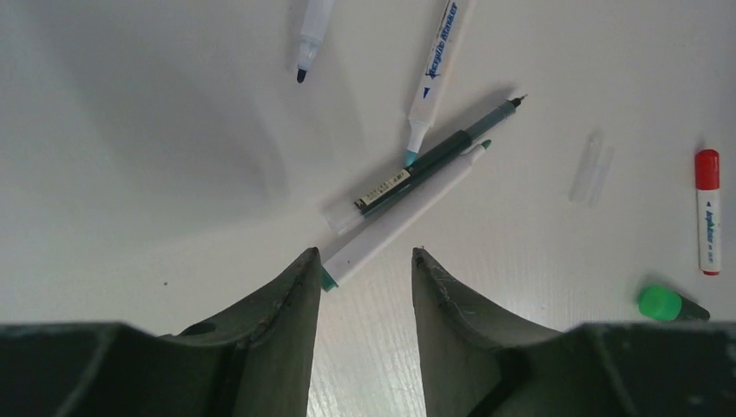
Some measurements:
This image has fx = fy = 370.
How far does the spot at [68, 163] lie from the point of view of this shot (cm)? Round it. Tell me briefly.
The range from the camera to the spot at [68, 163] is 13 centimeters.
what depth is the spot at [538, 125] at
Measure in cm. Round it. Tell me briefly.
From where the picture was taken, the spot at [538, 125] is about 21 centimeters away.
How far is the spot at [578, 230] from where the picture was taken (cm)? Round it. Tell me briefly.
Along the camera's viewing axis, the spot at [578, 230] is 25 centimeters out.
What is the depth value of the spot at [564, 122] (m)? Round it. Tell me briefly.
From the viewpoint of this photo, the spot at [564, 122] is 0.21 meters away.
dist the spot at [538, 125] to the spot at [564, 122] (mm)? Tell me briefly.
The real-world distance between the spot at [538, 125] and the spot at [564, 122] is approximately 20 millimeters.
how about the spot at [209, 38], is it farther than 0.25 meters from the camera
No.
